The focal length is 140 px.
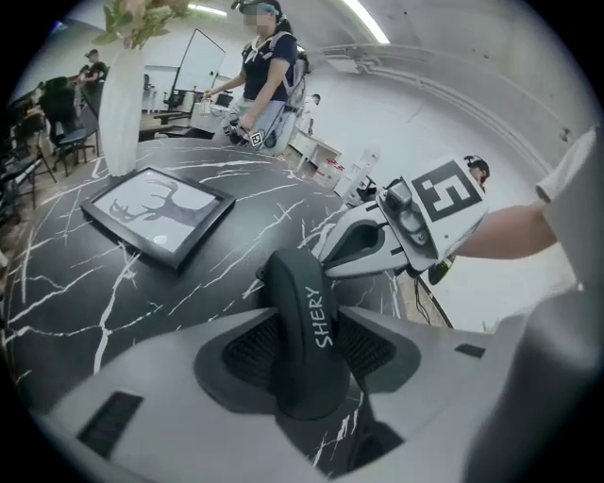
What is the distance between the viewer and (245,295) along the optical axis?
0.469 feet

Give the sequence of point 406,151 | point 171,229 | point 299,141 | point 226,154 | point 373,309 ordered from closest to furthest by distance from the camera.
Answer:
point 171,229 → point 373,309 → point 226,154 → point 406,151 → point 299,141

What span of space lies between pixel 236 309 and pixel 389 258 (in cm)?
16.7

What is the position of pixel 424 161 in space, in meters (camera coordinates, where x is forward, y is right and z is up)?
(1.848, 2.094, 1.360)

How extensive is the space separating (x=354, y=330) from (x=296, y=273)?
5.8 cm

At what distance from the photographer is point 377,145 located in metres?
2.407

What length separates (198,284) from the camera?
0.408 ft

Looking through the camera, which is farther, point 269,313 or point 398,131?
point 398,131

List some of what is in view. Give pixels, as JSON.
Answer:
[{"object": "glasses case", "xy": [304, 283]}]

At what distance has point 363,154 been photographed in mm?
2524

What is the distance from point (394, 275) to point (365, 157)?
2.976 metres

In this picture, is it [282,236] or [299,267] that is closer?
[299,267]

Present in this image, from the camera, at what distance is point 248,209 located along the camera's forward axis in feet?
0.786

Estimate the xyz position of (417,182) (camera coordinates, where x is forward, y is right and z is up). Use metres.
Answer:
(0.112, 0.112, 0.056)

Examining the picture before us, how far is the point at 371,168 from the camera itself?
2576 millimetres

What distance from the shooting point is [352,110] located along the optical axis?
2603mm

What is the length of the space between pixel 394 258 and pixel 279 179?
0.363 meters

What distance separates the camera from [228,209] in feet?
0.699
